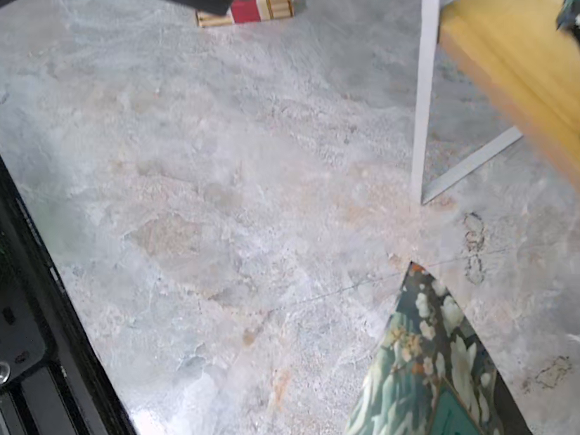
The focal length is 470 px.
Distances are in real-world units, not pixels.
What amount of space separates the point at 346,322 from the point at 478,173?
0.158 metres

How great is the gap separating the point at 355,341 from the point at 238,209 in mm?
139

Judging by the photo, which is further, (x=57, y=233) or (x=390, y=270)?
(x=57, y=233)

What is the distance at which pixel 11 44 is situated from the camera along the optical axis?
0.516m

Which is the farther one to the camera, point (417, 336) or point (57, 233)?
point (57, 233)

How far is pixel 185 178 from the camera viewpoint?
418mm

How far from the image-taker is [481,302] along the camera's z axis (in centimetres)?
32.8

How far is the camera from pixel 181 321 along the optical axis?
0.363m

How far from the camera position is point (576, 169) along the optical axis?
191 mm

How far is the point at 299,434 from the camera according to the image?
31.2cm

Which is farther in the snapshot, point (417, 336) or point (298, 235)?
point (298, 235)

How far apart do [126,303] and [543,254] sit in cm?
32.0

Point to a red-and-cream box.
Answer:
(255, 6)

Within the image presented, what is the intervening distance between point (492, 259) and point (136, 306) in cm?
27.3

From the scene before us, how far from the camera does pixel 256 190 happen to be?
40.2 cm

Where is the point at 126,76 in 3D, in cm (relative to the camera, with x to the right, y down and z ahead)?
(-14.4, -11.7, 47.7)

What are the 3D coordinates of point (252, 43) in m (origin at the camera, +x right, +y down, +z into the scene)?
(-0.030, -0.148, 0.472)

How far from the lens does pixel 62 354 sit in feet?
1.197
